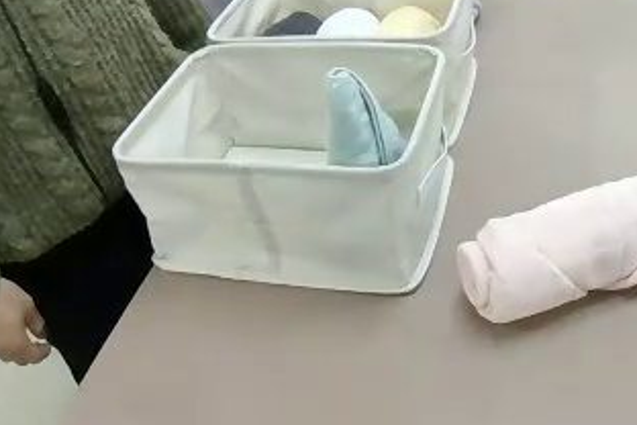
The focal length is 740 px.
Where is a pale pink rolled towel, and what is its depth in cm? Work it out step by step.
Position in the image: (580, 246)
Endpoints: (562, 197), (589, 292)
Span in the image = sqrt((589 - 562)^2 + (292 - 197)^2) = 99 px
Actual span: about 8.4 cm
Depth = focal length * actual span / span in the image = 740 * 8.4 / 99 = 62.8 cm
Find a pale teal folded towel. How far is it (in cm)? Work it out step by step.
Position in the image: (358, 121)
Endpoints: (366, 84), (366, 166)
Span in the image = 166 - 84 = 82 px
Actual span: about 6.7 cm
Depth = focal length * actual span / span in the image = 740 * 6.7 / 82 = 60.5 cm
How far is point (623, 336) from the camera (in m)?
0.620
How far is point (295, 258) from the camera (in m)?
0.674
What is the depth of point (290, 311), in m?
0.673
